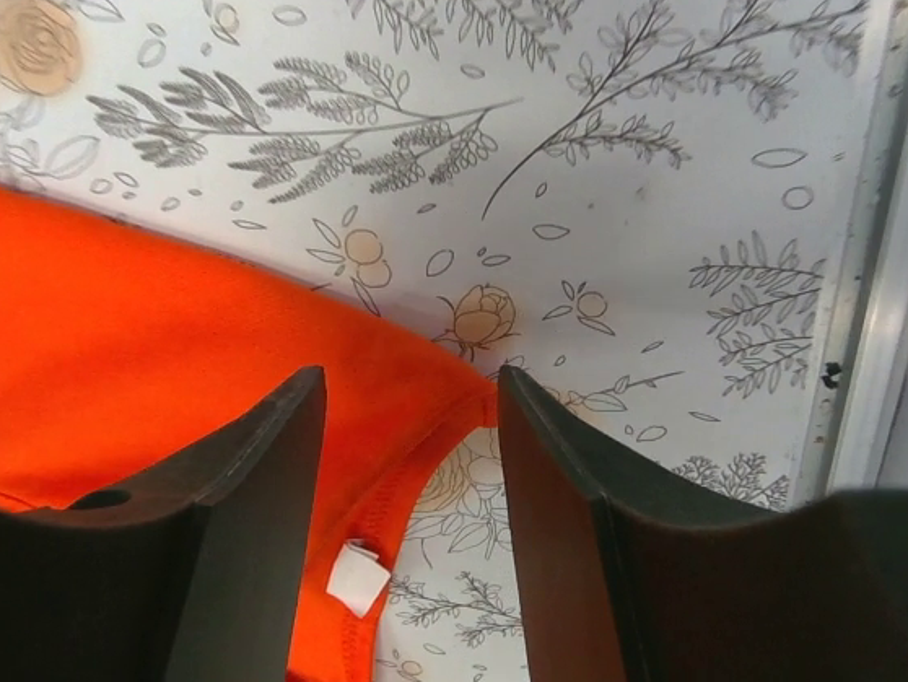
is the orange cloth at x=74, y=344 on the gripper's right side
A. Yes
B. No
B.
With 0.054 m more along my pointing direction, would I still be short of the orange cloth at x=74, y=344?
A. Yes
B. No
B.
